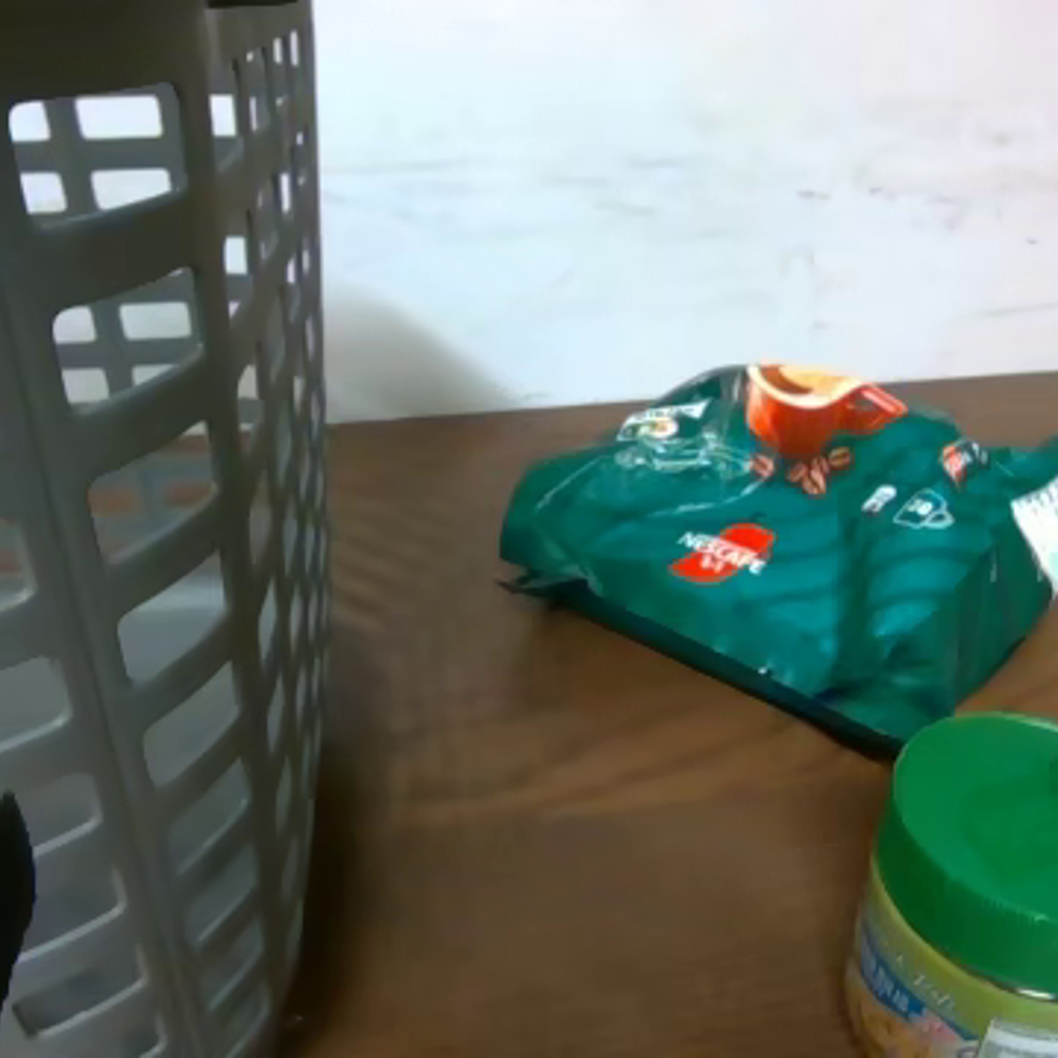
The way the dark-green snack bag @ (x=818, y=545) must go, vertically in the frame, to land at the green-lidded jar is down.
To be in the horizontal centre of the wrist-camera image, the dark-green snack bag @ (x=818, y=545) would need to be nudged to the left.
Relative to the dark-green snack bag @ (x=818, y=545), the green-lidded jar in camera depth is closer.
Horizontal centring requires the green-lidded jar to move toward the left.
